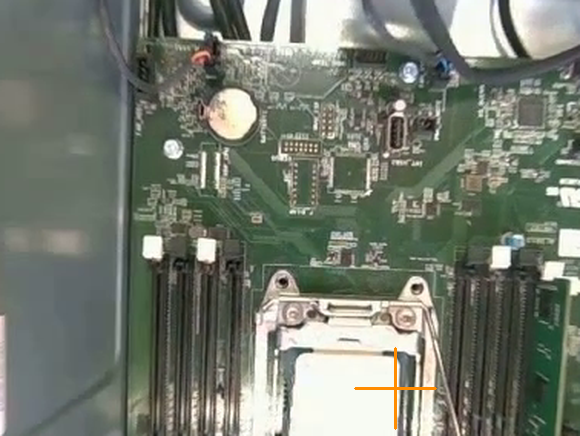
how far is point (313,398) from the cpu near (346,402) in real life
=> 0.014 meters
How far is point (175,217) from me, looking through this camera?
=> 0.257 meters
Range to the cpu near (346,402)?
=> 0.244 meters
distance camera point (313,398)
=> 0.245 meters
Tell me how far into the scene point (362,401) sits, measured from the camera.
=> 0.244 meters
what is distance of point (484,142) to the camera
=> 0.256 meters
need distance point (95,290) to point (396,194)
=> 0.125 meters
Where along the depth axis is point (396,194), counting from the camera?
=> 0.255 meters
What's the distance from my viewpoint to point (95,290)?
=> 0.225 meters
